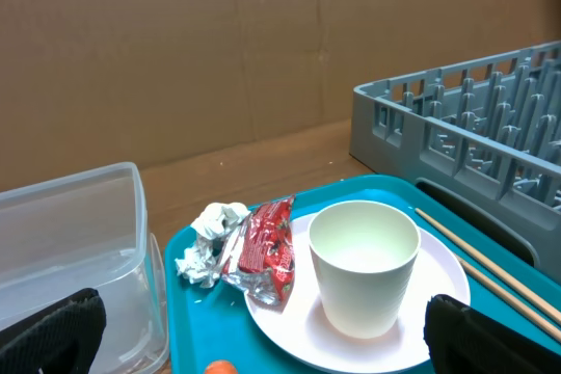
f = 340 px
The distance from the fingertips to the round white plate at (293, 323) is 7.7 in.
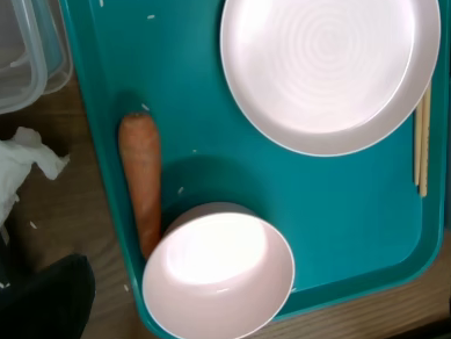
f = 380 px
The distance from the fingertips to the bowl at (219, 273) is 10.2 in.
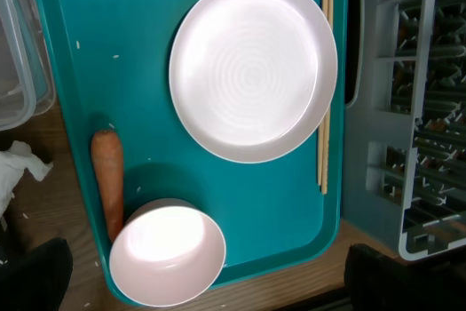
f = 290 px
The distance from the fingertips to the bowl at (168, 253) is 10.2 in.
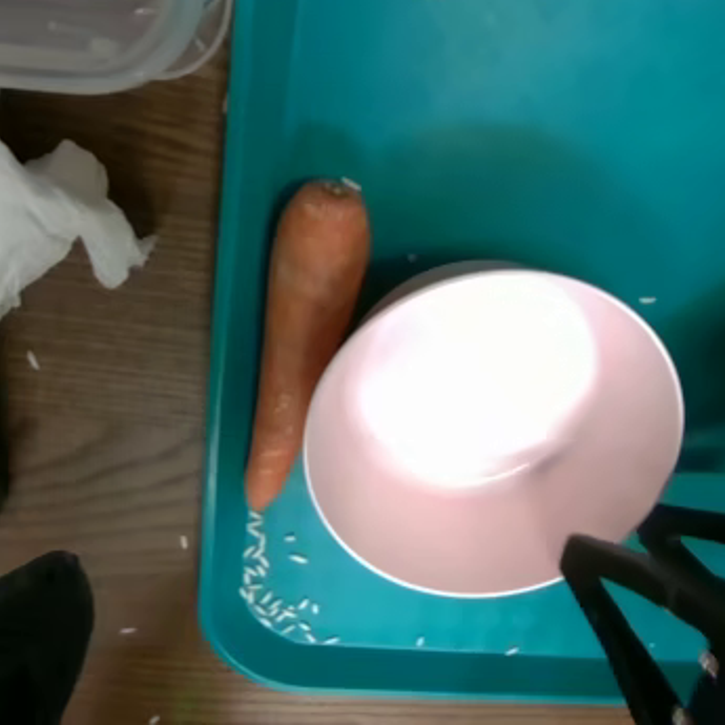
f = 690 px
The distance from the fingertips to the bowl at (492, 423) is 6.5 in.
